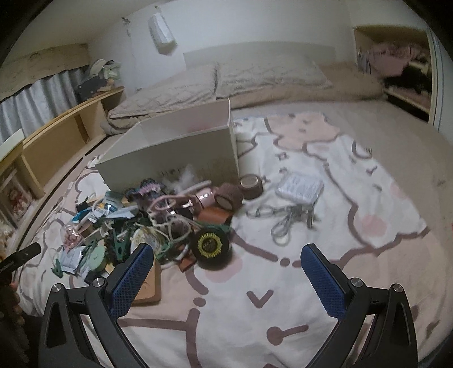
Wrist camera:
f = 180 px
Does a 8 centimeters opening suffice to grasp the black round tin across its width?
Yes.

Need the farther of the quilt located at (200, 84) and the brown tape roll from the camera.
Looking at the quilt and the brown tape roll, the one further back is the quilt.

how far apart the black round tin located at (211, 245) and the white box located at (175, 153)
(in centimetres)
The black round tin and the white box sit about 17.0 centimeters from each other.

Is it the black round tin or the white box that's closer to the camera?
Weighing the black round tin against the white box for camera distance, the nearer is the black round tin.

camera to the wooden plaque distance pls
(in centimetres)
From where the picture was taken, the wooden plaque is about 17.5 centimeters away.

